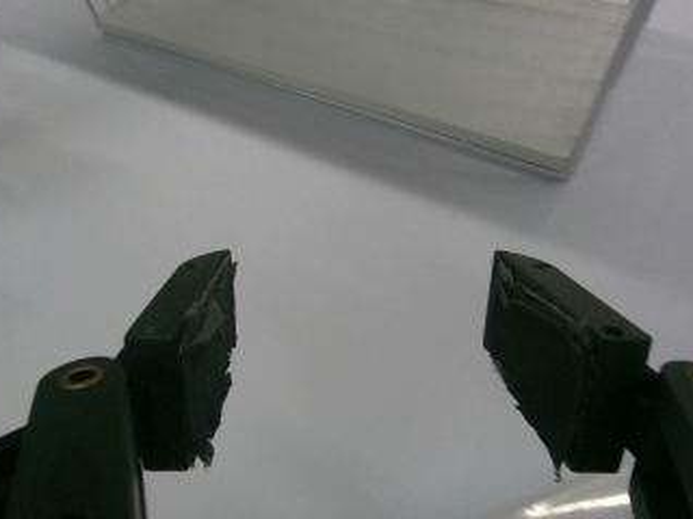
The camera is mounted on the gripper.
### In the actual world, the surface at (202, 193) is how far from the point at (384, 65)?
About 148 mm

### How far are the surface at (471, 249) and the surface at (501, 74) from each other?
About 126 mm

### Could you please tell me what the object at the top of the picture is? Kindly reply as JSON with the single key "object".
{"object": "a flat, greyish, slab-like object with straight edges"}

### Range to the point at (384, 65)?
About 317 mm

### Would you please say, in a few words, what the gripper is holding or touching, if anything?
Nothing; it is open and empty.

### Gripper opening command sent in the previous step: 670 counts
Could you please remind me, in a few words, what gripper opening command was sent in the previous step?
670 counts

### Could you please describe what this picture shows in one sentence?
Two dark gripper fingers with worn, ragged inner pads are spread apart over a plain white surface, with a flat greyish slab-like object at the top and part of something shiny at the bottom right.

